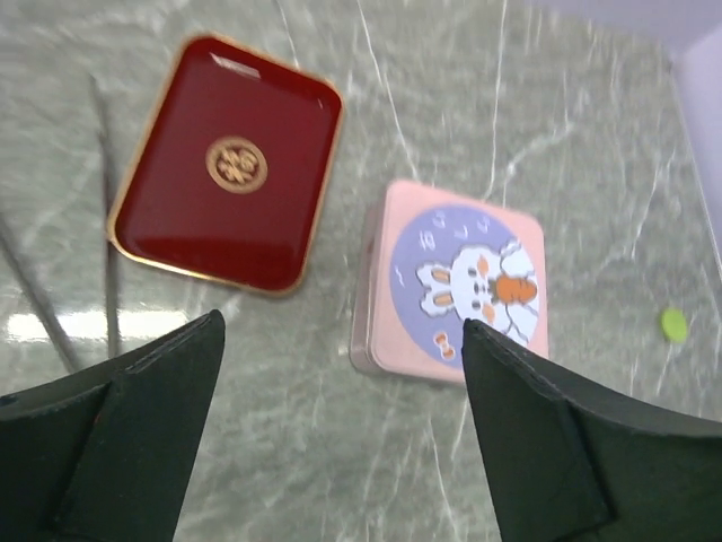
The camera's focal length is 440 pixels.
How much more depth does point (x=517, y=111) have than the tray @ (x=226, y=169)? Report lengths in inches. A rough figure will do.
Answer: 6
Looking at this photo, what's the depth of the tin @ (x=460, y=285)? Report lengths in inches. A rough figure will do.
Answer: 16
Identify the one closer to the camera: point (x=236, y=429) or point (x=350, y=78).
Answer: point (x=236, y=429)
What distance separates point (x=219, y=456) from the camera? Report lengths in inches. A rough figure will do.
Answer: 14
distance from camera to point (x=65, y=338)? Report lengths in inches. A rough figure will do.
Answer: 14
